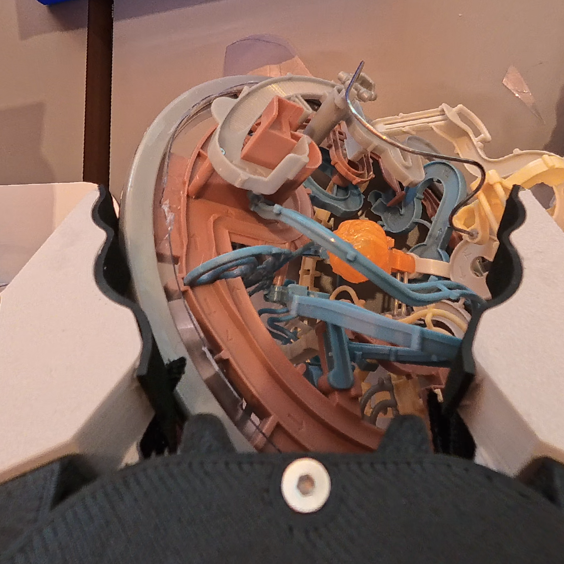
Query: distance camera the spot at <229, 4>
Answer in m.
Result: roughly 0.264 meters
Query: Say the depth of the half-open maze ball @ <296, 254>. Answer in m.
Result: roughly 0.135 meters
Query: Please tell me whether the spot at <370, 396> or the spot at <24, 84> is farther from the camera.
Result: the spot at <24, 84>
